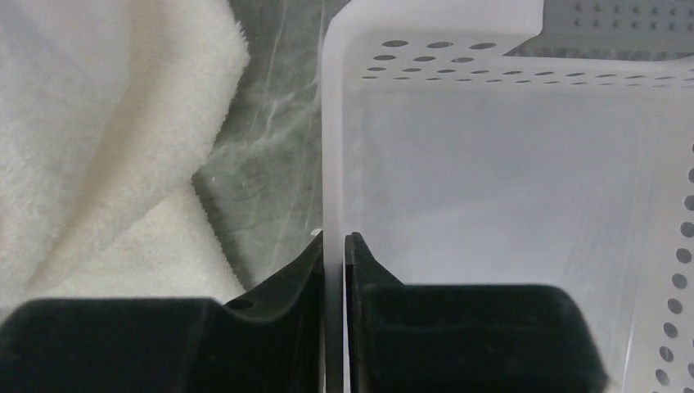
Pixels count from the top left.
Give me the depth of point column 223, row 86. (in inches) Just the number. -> 5.4
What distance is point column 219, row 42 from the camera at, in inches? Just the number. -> 5.2
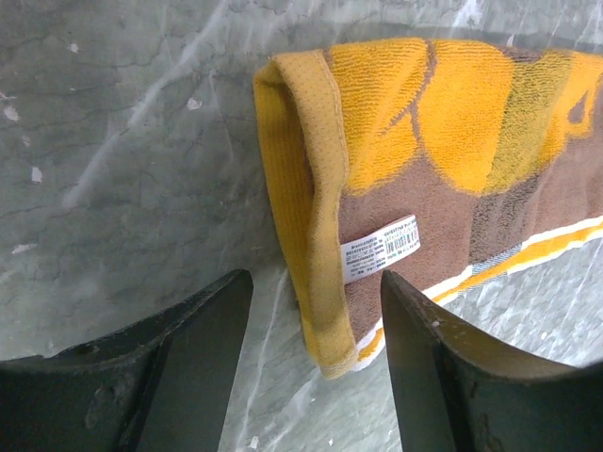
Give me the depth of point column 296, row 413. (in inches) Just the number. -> 7.6
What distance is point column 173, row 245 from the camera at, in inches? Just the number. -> 5.4
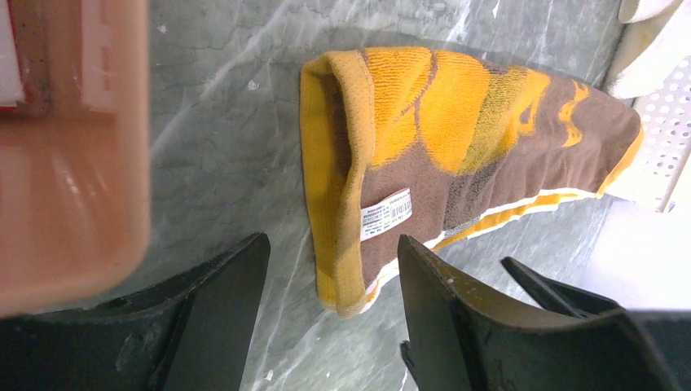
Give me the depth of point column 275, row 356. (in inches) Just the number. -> 7.2
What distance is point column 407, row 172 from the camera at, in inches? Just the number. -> 7.4
